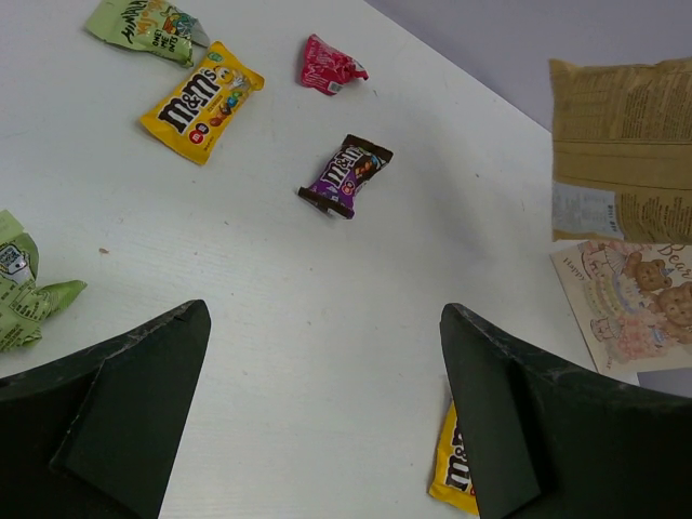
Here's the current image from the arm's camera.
Q1. depth of the spot at pixel (465, 473)
[cm]
A1. 43.0 centimeters.

Q2. Depth estimate for the spot at pixel (646, 18), please. [cm]
A2. 63.9 centimeters.

Q3. What's the range from the camera to the spot at pixel (504, 216)? [cm]
A3. 66.1 centimeters.

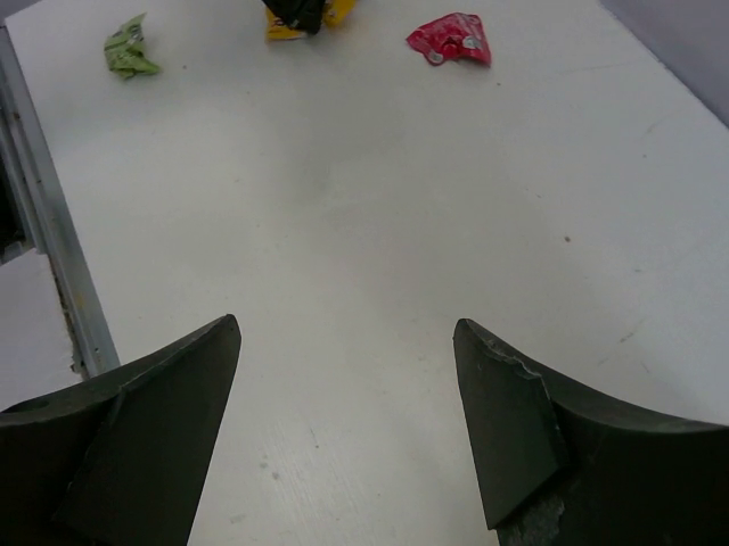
Q4. depth of the spot at pixel (652, 73)
[cm]
A4. 50.9 centimeters.

Q5. Depth estimate for the spot at pixel (160, 416), please. [cm]
A5. 9.3 centimeters.

Q6. What's the range from the camera to the spot at pixel (529, 190)? [cm]
A6. 48.4 centimeters.

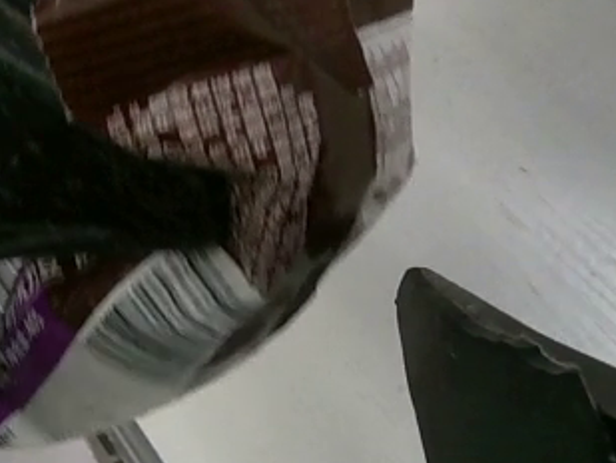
Q7. depth of the spot at pixel (547, 232)
[cm]
A7. 25.1 centimeters.

Q8. Depth estimate for the spot at pixel (325, 132), please. [cm]
A8. 9.1 centimeters.

Q9. What's the range from the camera to the spot at pixel (74, 126)? [cm]
A9. 9.4 centimeters.

